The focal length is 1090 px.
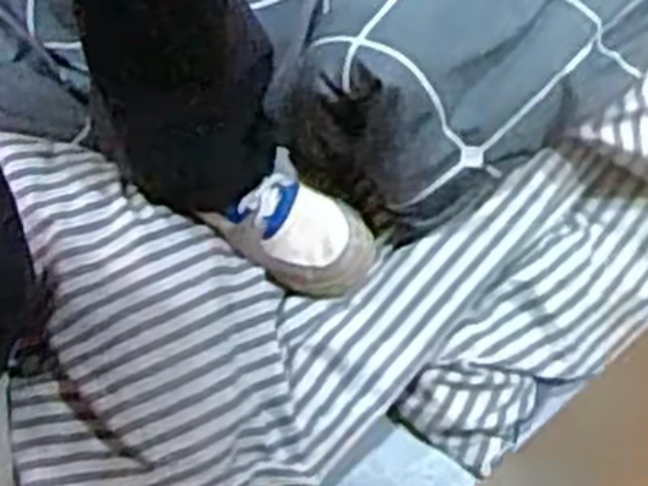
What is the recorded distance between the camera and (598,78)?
3.006 ft

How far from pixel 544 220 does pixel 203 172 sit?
30.4 centimetres

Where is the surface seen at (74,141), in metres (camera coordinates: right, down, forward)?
(-0.223, -0.091, 0.971)

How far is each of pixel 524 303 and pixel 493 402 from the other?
91mm

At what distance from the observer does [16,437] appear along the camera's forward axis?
2.811ft

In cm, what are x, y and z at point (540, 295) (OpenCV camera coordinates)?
(18.7, 4.6, 96.1)

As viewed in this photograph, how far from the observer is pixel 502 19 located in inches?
35.09

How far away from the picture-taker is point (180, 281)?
2.987 ft

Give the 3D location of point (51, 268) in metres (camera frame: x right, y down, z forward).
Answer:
(-0.222, 0.021, 0.879)

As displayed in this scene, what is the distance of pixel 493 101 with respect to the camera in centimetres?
90.6

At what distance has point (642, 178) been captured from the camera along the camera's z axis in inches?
38.87

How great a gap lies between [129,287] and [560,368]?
37.8cm

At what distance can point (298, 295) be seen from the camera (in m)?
0.94

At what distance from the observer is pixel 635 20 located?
92.0 centimetres

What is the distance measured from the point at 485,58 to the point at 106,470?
44.2cm

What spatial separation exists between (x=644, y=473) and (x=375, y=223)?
0.49m

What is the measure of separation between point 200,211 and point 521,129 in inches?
10.81

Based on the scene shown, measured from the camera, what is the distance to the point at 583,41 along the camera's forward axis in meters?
0.89
